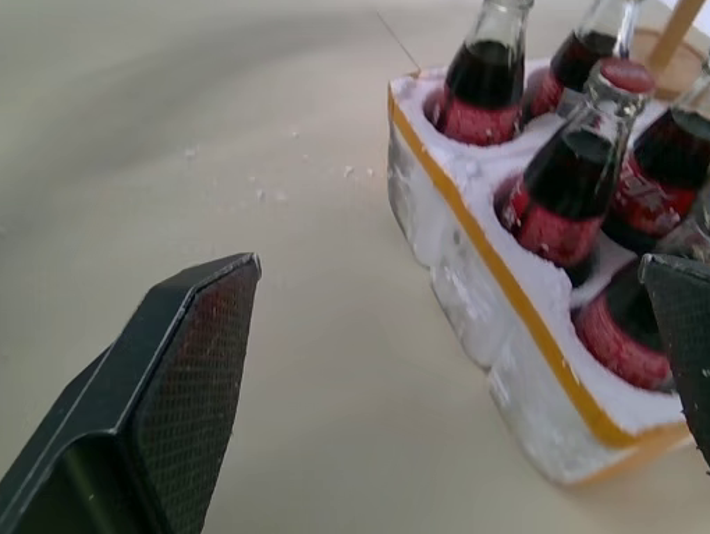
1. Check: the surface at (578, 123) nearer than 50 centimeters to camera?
yes
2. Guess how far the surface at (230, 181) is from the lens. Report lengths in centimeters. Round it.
43
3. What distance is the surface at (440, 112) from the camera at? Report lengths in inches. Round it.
13
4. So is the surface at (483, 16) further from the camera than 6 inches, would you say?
yes
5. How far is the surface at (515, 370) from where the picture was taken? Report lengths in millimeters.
281
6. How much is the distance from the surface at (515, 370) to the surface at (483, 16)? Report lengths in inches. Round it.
7
